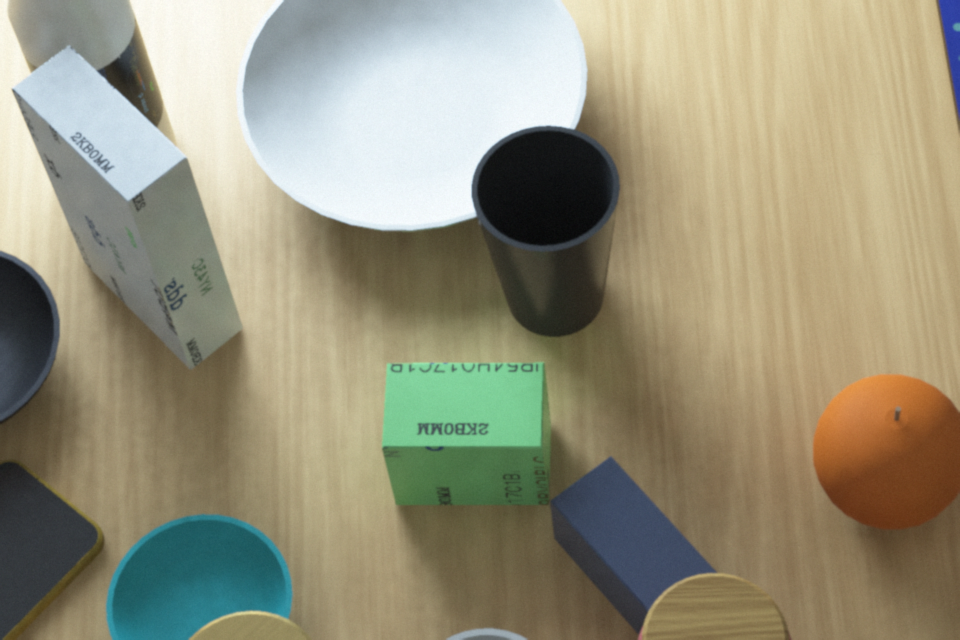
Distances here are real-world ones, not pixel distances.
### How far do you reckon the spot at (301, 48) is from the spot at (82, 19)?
0.17 m

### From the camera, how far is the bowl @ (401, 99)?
1.33 m

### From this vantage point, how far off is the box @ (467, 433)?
1.16 m

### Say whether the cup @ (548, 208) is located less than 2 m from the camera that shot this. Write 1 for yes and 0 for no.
1

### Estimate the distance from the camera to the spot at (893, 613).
1.16 m

